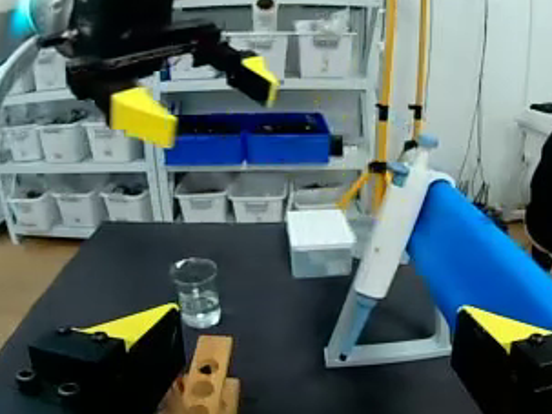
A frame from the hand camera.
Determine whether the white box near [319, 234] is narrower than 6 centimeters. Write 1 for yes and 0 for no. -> 0
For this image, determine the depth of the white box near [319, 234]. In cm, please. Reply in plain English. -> It's roughly 64.0 centimeters from the lens.
